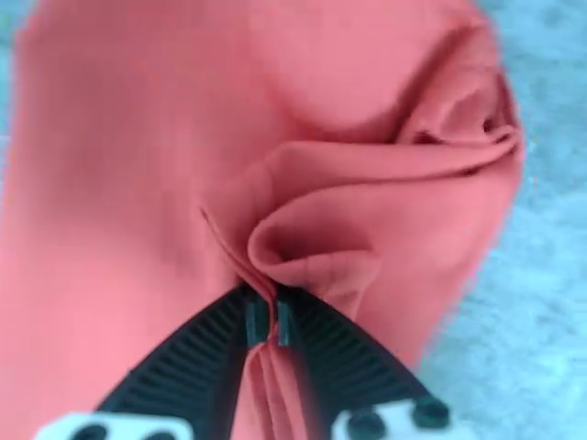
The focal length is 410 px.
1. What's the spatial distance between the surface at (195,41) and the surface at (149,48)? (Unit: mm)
13 millimeters
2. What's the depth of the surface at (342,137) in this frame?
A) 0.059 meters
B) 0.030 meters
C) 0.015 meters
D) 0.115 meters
D
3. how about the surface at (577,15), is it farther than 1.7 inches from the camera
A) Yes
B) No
A
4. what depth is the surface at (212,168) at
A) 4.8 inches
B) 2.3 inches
A
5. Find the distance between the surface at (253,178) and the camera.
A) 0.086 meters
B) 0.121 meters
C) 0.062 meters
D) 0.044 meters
B
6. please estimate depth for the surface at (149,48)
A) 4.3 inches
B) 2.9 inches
A
